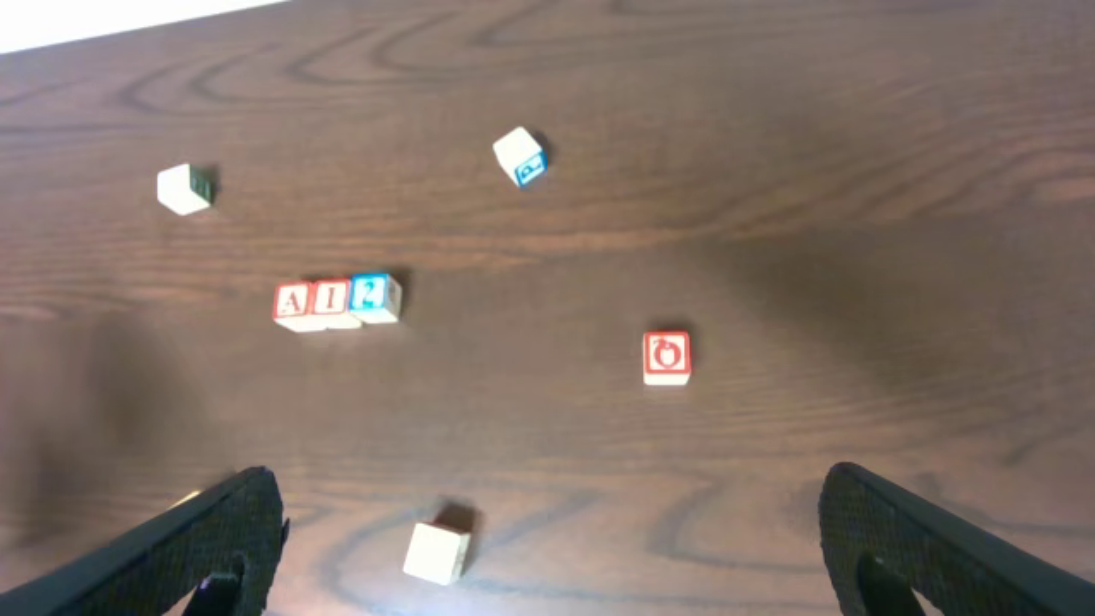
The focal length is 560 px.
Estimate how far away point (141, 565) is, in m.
0.068
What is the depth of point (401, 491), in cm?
40.2
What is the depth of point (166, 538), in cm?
7.2
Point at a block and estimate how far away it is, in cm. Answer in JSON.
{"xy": [519, 153], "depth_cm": 45.1}
